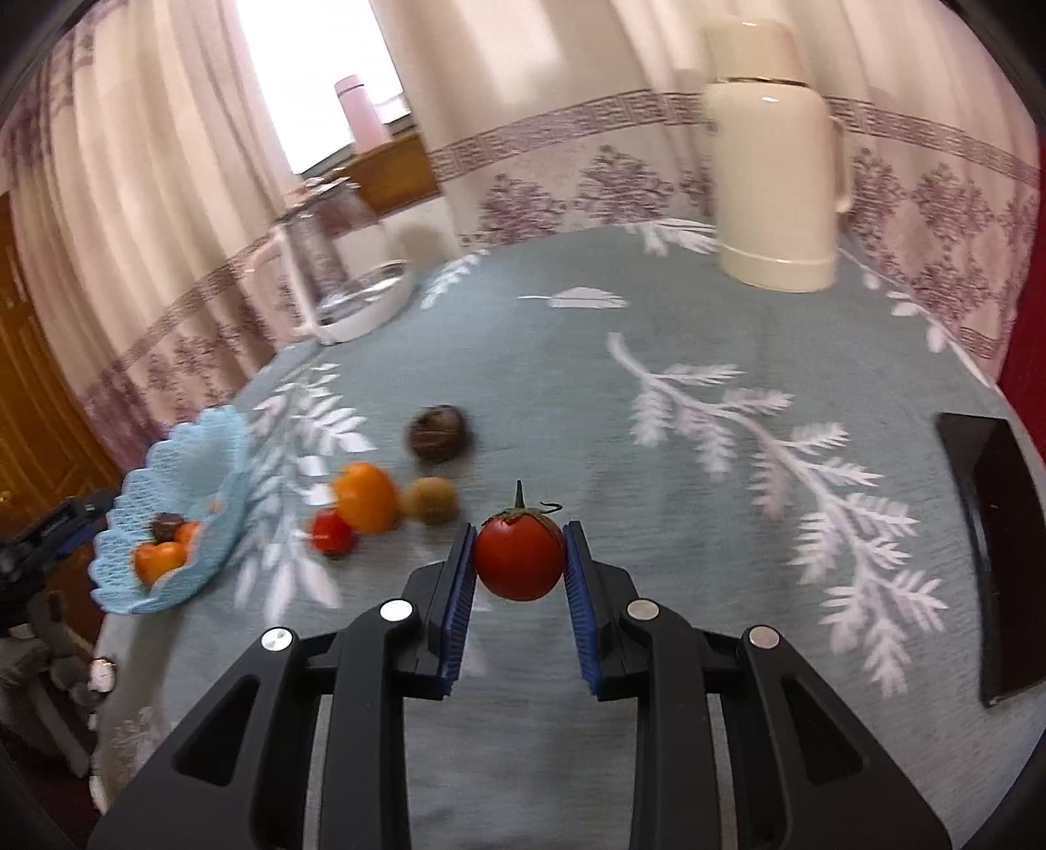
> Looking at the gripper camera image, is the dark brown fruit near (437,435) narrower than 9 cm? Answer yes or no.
yes
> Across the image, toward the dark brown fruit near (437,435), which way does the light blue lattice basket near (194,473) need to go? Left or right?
right
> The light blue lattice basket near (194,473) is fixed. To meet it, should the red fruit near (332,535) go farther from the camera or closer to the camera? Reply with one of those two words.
farther
